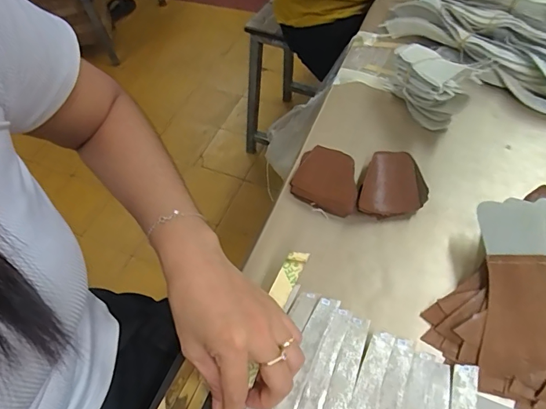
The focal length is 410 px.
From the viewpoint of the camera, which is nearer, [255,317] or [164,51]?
[255,317]

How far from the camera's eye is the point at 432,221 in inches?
17.70

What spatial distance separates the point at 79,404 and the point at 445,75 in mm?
500

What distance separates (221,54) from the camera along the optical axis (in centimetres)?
180.4

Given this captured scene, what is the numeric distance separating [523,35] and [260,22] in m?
0.739

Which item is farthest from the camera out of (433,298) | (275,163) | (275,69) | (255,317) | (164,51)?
(164,51)

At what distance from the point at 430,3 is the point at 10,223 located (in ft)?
2.066

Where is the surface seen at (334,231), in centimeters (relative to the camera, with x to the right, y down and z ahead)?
(6.5, 2.9, 44.6)

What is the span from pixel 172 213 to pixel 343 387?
7.68 inches

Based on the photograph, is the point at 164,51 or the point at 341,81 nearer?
the point at 341,81

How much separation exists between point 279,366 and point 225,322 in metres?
0.049

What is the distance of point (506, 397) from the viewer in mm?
344

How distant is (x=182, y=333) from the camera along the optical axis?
0.306 meters

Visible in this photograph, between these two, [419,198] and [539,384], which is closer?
[539,384]

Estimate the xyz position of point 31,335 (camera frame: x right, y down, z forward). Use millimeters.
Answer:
(-129, 70, 219)

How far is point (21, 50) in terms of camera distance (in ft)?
0.824

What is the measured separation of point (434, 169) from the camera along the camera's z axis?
48.6 cm

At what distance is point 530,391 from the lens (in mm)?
341

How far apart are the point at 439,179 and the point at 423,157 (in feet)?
0.115

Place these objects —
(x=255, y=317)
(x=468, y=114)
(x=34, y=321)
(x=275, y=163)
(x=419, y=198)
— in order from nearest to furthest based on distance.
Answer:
(x=34, y=321) → (x=255, y=317) → (x=419, y=198) → (x=468, y=114) → (x=275, y=163)

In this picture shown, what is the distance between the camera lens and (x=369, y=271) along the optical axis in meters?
0.415

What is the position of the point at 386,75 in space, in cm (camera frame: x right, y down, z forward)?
(15.8, -18.1, 58.2)

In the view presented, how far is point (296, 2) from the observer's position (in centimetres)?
93.1
